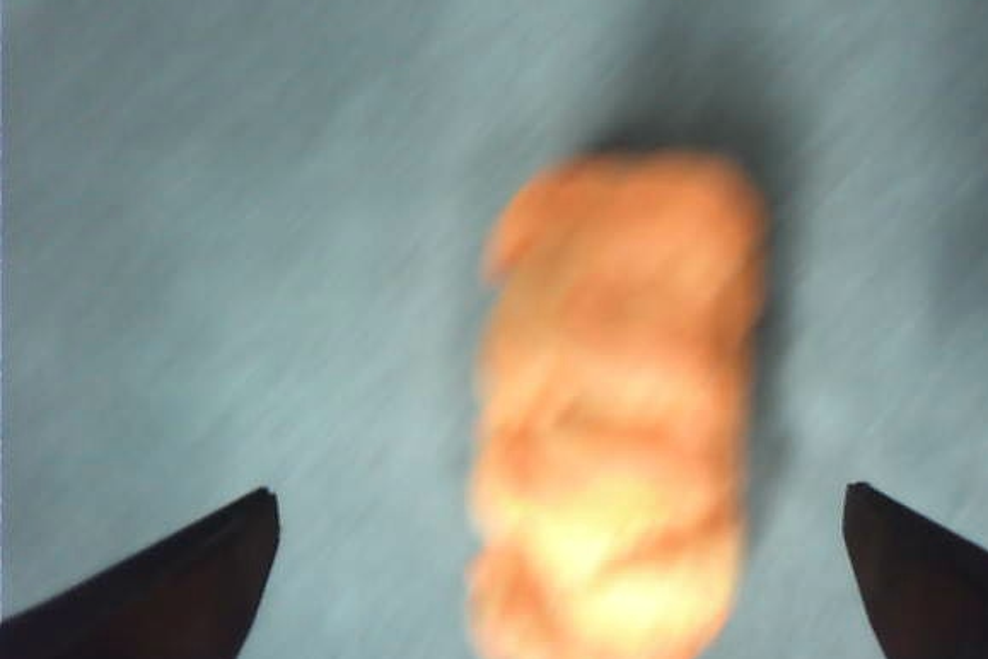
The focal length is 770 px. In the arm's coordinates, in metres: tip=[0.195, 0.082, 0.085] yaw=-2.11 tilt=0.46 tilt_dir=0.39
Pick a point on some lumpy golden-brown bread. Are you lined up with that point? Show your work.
Lumpy golden-brown bread: at (623, 258)
Where the gripper would land: (600, 480)
Offset right in the image: about 0.001 m
Offset up in the image: about 0.040 m
Image right, in the arm's axes = (cos(yaw), sin(yaw)) = (cos(-2.11), sin(-2.11)) = (-0.513, -0.858)
Image up, in the arm's axes = (-sin(yaw), cos(yaw)) = (0.858, -0.513)
Move = offset right * image right + offset up * image up = 0.001 * (-0.513, -0.858) + 0.040 * (0.858, -0.513) = (0.034, -0.021) m
Goal = tip + move = (0.195, 0.082) + (0.034, -0.021) = (0.229, 0.061) m
Length of the move = sqrt(0.034^2 + (-0.021)^2) = 0.040 m
Lined up (within 0.02 m)? 0.040 >= 0.02, so no
